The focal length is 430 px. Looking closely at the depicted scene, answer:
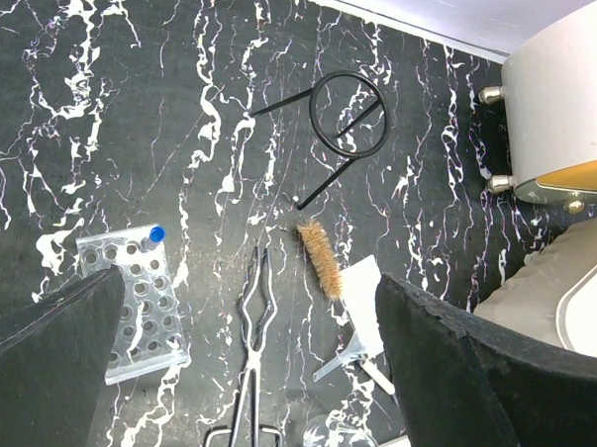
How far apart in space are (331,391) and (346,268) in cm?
13.8

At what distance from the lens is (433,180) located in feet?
1.89

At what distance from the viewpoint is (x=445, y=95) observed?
60.5 centimetres

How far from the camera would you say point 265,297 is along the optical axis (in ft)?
1.51

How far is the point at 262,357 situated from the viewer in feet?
1.48

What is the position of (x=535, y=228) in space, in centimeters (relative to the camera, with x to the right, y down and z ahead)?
(33.1, 0.8, 63.8)

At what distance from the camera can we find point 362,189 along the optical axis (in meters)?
0.53

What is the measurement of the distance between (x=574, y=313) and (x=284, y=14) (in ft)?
1.48

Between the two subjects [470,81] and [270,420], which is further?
[470,81]

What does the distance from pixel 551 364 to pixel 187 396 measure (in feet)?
1.32

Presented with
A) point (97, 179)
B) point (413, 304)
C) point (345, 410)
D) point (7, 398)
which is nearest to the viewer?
point (7, 398)

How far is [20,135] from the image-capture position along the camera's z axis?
0.38 meters

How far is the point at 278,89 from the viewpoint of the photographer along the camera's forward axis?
1.647 feet

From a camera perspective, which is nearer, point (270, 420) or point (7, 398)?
point (7, 398)

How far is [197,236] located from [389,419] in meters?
0.30

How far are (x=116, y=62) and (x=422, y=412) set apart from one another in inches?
17.45

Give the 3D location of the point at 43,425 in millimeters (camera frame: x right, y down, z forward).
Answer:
(-56, 44, 87)

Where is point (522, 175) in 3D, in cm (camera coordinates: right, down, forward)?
(26.5, -5.7, 53.9)

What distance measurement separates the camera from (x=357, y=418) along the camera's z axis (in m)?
0.49

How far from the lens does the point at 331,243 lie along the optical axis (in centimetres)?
50.3

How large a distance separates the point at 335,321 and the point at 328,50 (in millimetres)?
330

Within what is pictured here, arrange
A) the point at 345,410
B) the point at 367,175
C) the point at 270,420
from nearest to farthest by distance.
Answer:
the point at 270,420, the point at 345,410, the point at 367,175
